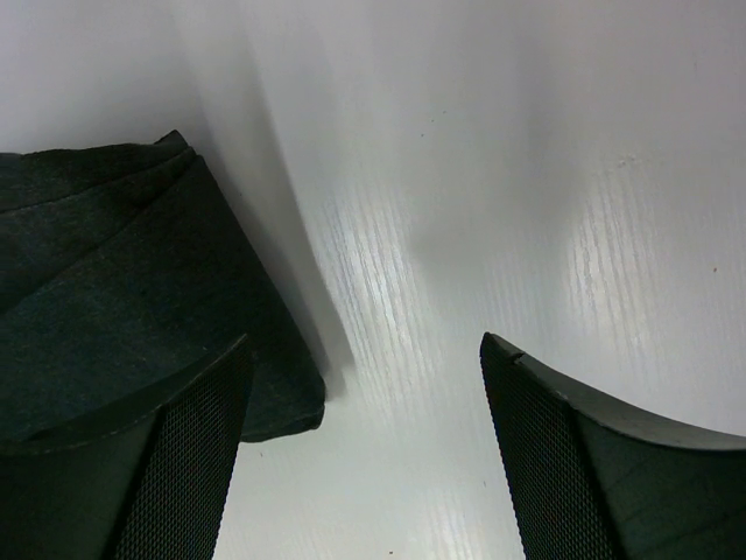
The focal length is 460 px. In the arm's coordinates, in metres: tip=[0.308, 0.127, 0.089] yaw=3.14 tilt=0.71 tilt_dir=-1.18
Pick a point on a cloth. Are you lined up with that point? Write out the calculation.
Cloth: at (133, 274)
Where the gripper would land if lowered vertically: (417, 290)
Gap right in the image ≈ -0.114 m
Gap up in the image ≈ 0.014 m
Image right, in the arm's axes = (cos(yaw), sin(yaw)) = (cos(3.14), sin(3.14)) = (-1.000, 0.002)
Image up, in the arm's axes = (-sin(yaw), cos(yaw)) = (-0.002, -1.000)
Move = gap right × image right + gap up × image up = -0.114 × (-1.000, 0.002) + 0.014 × (-0.002, -1.000) = (0.114, -0.014) m
Target = tip + move = (0.308, 0.127) + (0.114, -0.014) = (0.422, 0.113) m
Length of the move = √(0.114² + (-0.014)²) = 0.115 m
Lined up (within 0.02 m)? 0.115 ≥ 0.02, so no
